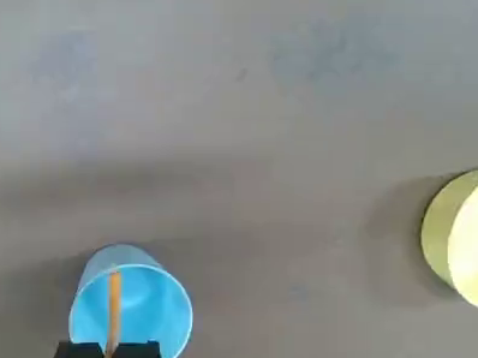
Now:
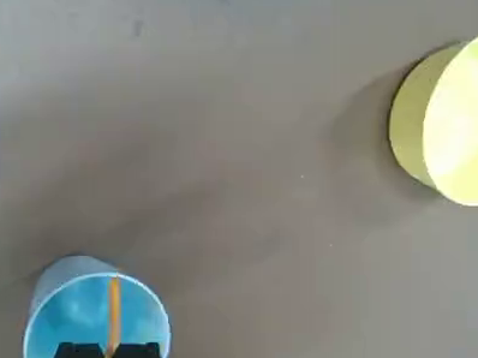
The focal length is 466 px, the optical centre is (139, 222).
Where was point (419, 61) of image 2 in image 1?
[462, 174]
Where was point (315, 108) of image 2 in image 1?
[362, 190]
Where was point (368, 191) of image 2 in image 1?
[392, 275]
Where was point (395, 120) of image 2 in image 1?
[428, 219]
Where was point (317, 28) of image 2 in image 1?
[379, 124]
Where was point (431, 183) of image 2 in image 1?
[450, 281]
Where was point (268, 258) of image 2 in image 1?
[290, 308]
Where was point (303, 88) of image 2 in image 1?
[355, 170]
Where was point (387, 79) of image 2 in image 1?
[429, 183]
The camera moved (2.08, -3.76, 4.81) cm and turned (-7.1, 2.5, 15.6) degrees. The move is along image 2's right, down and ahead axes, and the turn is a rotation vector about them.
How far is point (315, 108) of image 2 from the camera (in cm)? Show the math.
Same point in image 1: (362, 190)
Lens distortion: small
Corrected for the turn = (362, 190) rotated by (7.1, -2.5, -15.6) degrees = (318, 76)
Disparity in y = 76 − 108 = -32 px
Pixels from centre = 76 − 222 = -146 px
Depth = (focal length × move down − pixels from centre × move ahead) / disparity = (466 × (-3.76) − (-146) × 4.81) / (-32) = (-1752.16 − (-702.26)) / (-32) = -1049.9 / (-32) = 32.8 cm
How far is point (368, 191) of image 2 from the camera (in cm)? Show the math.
Same point in image 1: (392, 275)
Lens distortion: small
Corrected for the turn = (392, 275) rotated by (7.1, -2.5, -15.6) degrees = (364, 151)
Disparity in y = 151 − 191 = -40 px
Pixels from centre = 151 − 222 = -71 px
Depth = (focal length × move down − pixels from centre × move ahead) / disparity = (466 × (-3.76) − (-71) × 4.81) / (-40) = (-1752.16 − (-341.51)) / (-40) = -1410.65 / (-40) = 35.3 cm
